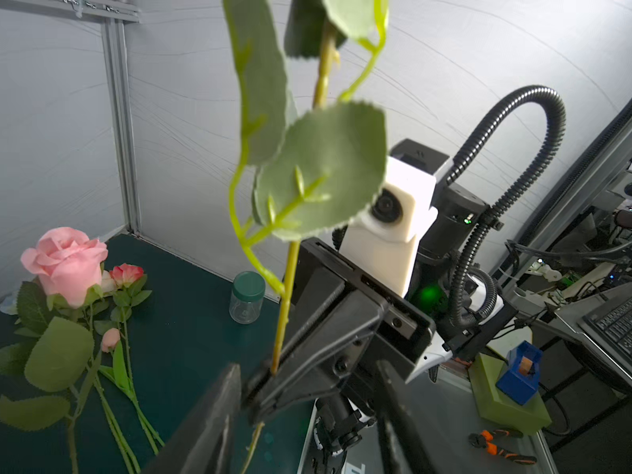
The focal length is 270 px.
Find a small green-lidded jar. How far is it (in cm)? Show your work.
Pixel: (247, 295)
Endpoints: (231, 295), (263, 300)
Apparent span = √((263 − 231)² + (300 − 295)²) = 32 px
Real span ≈ 8.0 cm
Depth = focal length × real span ÷ apparent span = 270 × 8.0 ÷ 32 = 67.5 cm
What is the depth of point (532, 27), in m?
0.43
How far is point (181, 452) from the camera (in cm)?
5.7
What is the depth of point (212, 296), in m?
0.76
